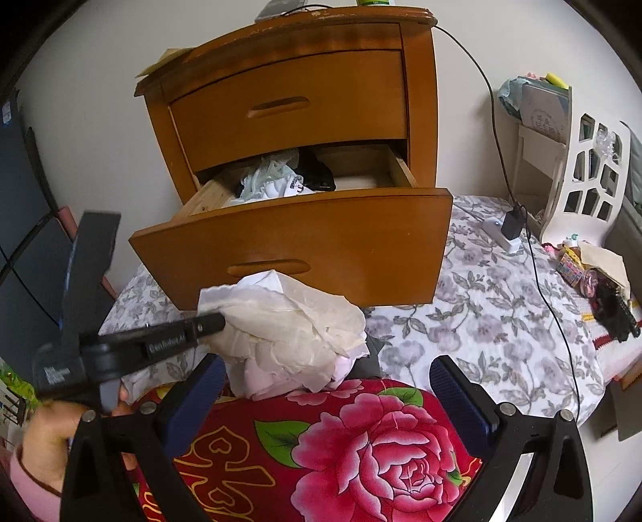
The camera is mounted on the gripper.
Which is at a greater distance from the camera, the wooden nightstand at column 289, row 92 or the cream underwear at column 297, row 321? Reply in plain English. I'd go with the wooden nightstand.
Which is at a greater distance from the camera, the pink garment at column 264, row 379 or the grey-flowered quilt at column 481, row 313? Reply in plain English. I'd go with the grey-flowered quilt.
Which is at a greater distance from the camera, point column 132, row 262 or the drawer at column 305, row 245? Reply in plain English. I'd go with point column 132, row 262.
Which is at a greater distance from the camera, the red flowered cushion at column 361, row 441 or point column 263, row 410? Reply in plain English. I'd go with point column 263, row 410.
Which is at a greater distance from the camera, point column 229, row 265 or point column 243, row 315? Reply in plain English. I'd go with point column 229, row 265.
